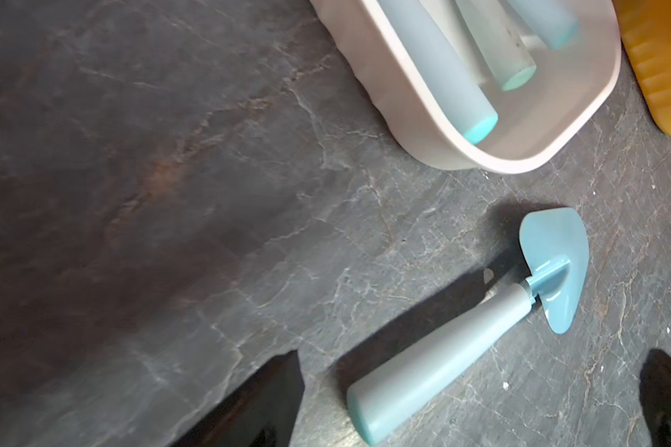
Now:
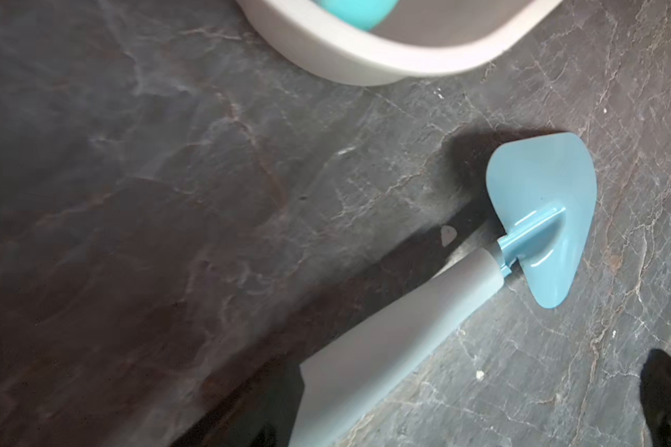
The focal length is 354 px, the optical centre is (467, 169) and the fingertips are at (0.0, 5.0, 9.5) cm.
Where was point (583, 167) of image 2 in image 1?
[580, 233]
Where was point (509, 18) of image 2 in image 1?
[547, 140]
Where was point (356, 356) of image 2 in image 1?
[429, 354]
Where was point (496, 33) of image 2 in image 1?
[542, 150]
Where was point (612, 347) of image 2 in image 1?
[601, 379]
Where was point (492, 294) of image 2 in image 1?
[518, 320]
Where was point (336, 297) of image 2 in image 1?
[418, 311]
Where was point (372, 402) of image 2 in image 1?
[435, 393]
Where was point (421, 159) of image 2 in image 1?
[473, 220]
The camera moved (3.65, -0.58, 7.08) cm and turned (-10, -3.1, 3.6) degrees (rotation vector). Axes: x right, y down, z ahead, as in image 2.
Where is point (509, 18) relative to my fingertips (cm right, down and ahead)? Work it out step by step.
In image 1: (547, 140)
Lens distortion: small
Without the rotation = (547, 140) rotated by (10, 3.1, -3.6) degrees = (566, 69)
Shift in x = 566 − 509 = 57 px
Pixels from centre = 566 − 467 = 99 px
Depth = (focal length × move right − pixels from centre × move ahead) / shift = (354 × 3.65 − 99 × 7.08) / 57 = (1292.1 − 700.92) / 57 = 591.18 / 57 = 10.4 cm
Right of the camera ≈ 1.2 cm
Down from the camera ≈ -4.1 cm
Offset = (right, down, depth) − fingertips = (1.2, -4.1, 10.4) − (0.0, 5.0, 9.5) = (1.2, -9.1, 0.9) cm
Is that point where the fingertips would close? no
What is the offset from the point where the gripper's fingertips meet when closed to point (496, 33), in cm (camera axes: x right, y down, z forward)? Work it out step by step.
In image 1: (542, 150)
Lens distortion: small
Without the rotation = (542, 150) rotated by (10, 3.1, -3.6) degrees = (561, 81)
Shift in x = 561 − 496 = 65 px
Pixels from centre = 561 − 467 = 94 px
Depth = (focal length × move right − pixels from centre × move ahead) / shift = (354 × 3.65 − 94 × 7.08) / 65 = (1292.1 − 665.52) / 65 = 626.58 / 65 = 9.6 cm
Right of the camera ≈ 0.8 cm
Down from the camera ≈ -3.5 cm
Offset = (right, down, depth) − fingertips = (0.8, -3.5, 9.6) − (0.0, 5.0, 9.5) = (0.8, -8.5, 0.1) cm
Is that point where the fingertips would close? no
